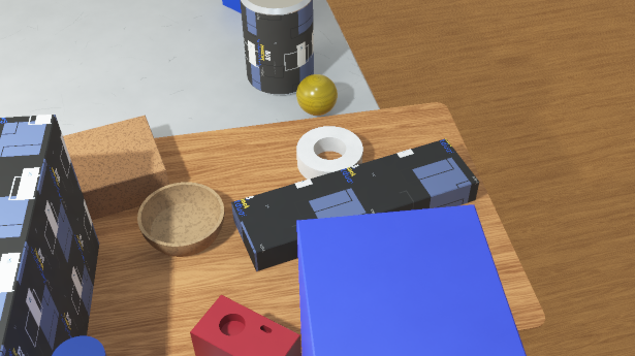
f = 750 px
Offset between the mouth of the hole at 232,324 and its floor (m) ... 0.010
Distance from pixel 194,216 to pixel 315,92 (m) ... 0.179
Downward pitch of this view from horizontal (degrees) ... 46
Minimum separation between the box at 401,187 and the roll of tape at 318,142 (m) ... 0.005
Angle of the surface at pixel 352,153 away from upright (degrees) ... 90
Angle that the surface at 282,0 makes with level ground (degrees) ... 0
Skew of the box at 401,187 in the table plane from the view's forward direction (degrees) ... 68
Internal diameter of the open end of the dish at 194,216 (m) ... 0.070
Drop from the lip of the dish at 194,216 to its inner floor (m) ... 0.020
